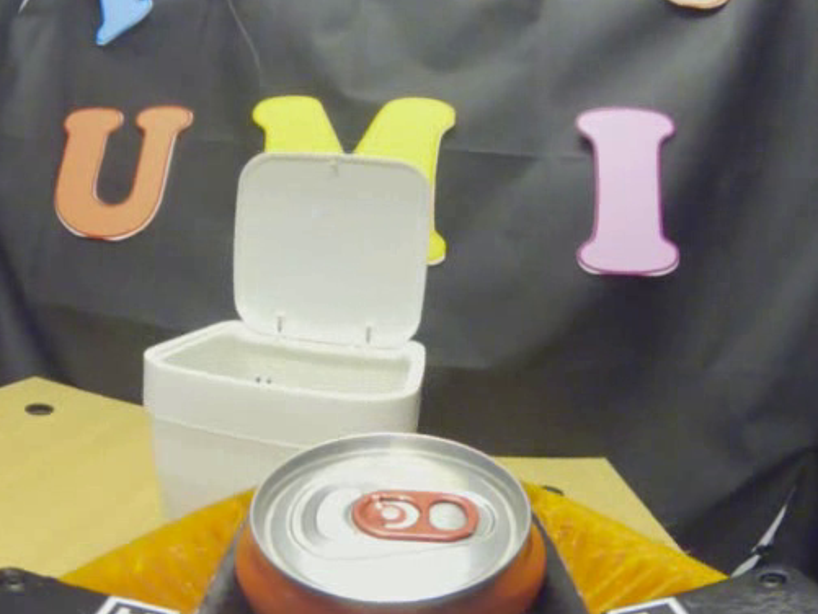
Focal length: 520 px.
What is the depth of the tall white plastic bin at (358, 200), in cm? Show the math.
Real size ≈ 21.1 cm
Opposite edges: (193, 333), (418, 343)
Apparent size = √((418 − 193)² + (343 − 333)²) = 225 px
Depth = focal length × real size ÷ apparent size = 520 × 21.1 ÷ 225 = 48.8 cm
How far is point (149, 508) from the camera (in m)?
0.54
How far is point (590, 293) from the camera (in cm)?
75.4
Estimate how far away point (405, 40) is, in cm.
84.0
